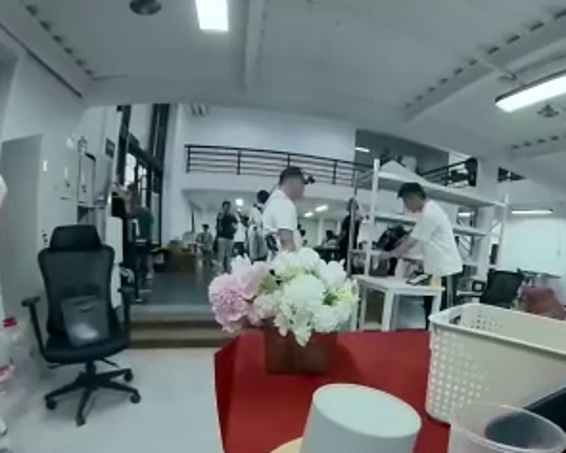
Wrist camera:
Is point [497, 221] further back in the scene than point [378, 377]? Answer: Yes
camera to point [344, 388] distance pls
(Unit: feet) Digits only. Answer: 0.6
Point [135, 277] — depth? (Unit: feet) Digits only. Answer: 11.9
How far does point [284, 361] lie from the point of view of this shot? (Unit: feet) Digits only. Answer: 1.5
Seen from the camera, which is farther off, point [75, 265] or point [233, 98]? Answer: point [233, 98]
